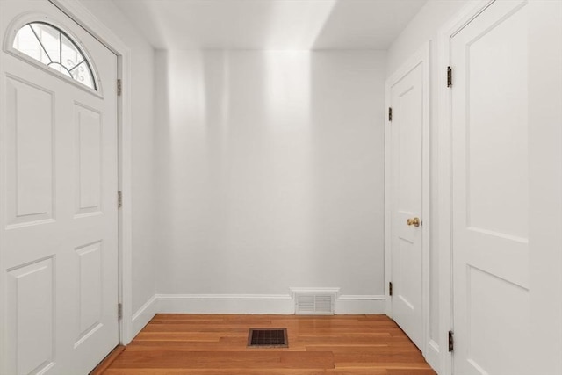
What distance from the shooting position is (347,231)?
2988 mm

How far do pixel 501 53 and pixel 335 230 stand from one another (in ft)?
6.18

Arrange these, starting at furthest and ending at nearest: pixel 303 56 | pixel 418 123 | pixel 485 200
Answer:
pixel 303 56
pixel 418 123
pixel 485 200

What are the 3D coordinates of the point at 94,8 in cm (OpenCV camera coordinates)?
(-115, -111, 199)

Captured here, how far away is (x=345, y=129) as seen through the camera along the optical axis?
298 centimetres

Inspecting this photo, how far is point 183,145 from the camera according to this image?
297 cm

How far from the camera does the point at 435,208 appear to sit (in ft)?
6.82

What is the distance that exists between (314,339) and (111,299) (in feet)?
4.98

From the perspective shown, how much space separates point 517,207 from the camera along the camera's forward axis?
142 centimetres

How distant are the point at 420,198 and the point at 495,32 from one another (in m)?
1.11

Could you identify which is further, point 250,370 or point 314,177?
point 314,177

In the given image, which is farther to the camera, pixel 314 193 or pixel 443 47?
pixel 314 193

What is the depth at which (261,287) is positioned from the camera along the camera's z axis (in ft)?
9.80

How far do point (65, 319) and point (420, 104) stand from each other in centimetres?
260

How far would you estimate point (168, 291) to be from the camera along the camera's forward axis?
2982mm

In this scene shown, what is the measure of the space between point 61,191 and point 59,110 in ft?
1.42

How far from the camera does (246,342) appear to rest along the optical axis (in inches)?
96.2

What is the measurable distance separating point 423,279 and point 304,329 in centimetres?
105

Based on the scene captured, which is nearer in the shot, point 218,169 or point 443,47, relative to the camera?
point 443,47

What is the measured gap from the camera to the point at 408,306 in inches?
98.4

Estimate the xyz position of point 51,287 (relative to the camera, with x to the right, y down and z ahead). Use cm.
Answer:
(-119, 52, 166)

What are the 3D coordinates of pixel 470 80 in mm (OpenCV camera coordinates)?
(1023, -579, 1738)

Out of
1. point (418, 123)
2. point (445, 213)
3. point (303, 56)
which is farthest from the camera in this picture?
point (303, 56)
